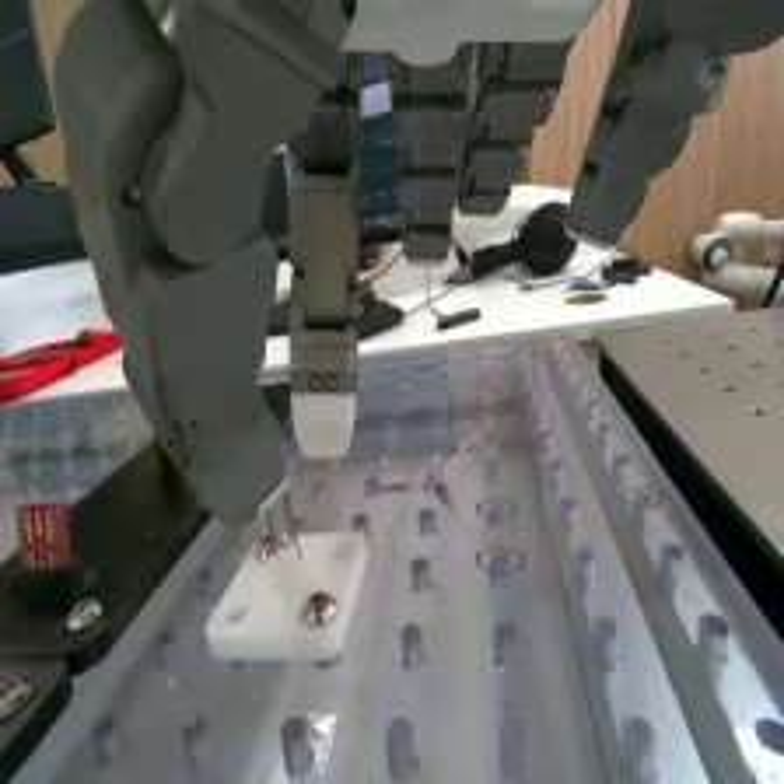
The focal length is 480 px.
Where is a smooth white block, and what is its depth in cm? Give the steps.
Position in the image: (260, 617)
Endpoints: (225, 596), (355, 596)
Size in pixels = 355 - 225 = 130 px
Real size ~ 3.9 cm
Distance = focal length * real size / size in pixels = 480 * 3.9 / 130 = 14.4 cm
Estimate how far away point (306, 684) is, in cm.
11.9
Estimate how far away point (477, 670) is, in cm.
11.5
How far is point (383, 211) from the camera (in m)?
0.937
